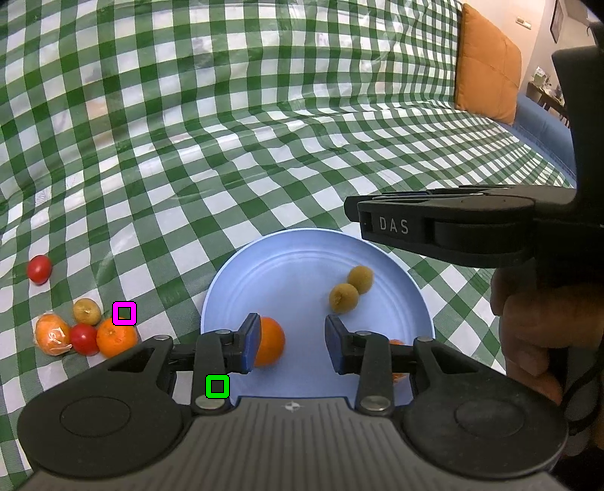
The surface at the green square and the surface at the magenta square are 175 millimetres apart.
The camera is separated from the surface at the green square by 65 millimetres.
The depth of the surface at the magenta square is 187 millimetres.
